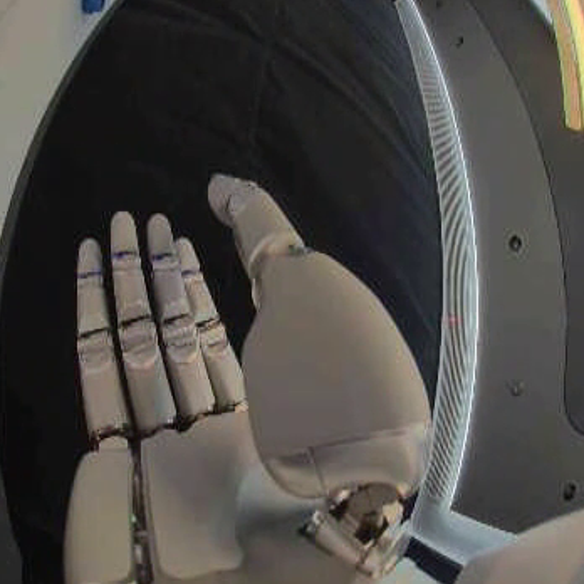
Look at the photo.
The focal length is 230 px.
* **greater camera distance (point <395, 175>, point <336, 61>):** point <395, 175>
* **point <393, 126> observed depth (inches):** 47.5
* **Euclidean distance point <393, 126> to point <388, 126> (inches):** 2.8
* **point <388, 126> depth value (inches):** 46.0
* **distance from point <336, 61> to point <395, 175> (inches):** 23.3
